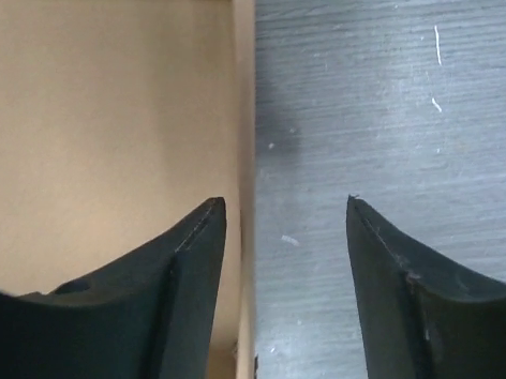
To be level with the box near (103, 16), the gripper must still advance 0.07 meters.
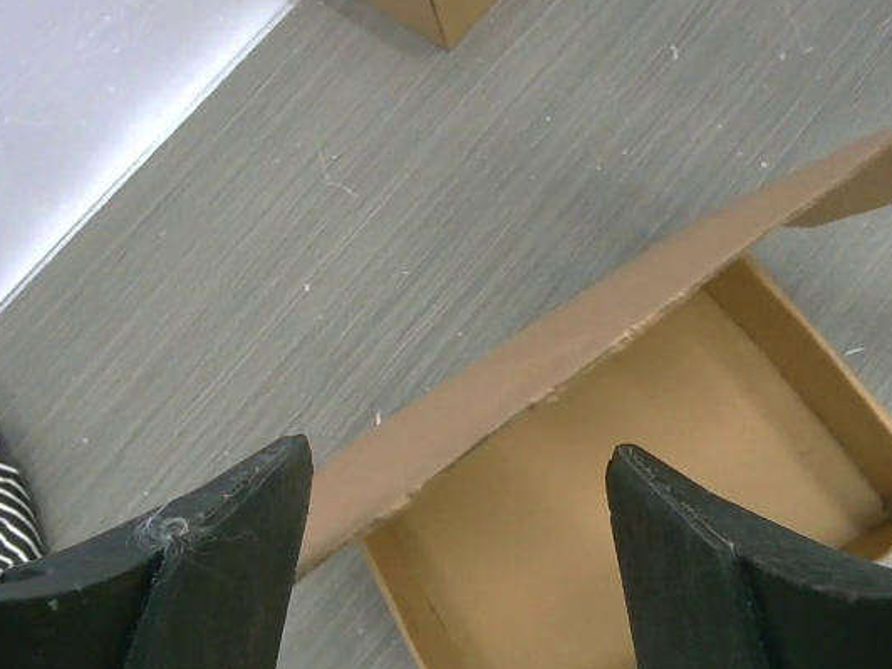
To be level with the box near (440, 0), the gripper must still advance 0.43 meters.
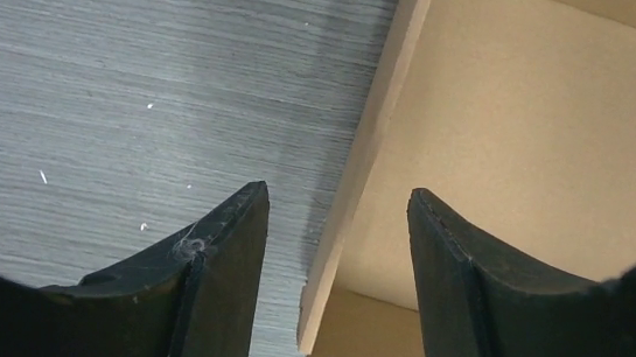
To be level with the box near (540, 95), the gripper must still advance 0.08 meters.
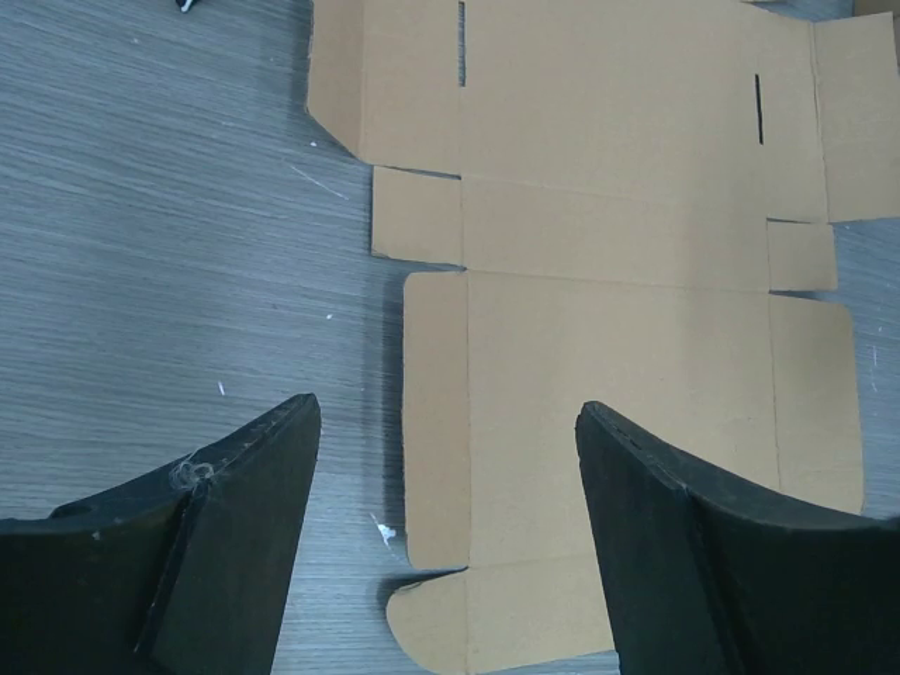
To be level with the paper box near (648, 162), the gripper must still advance 0.27 meters.
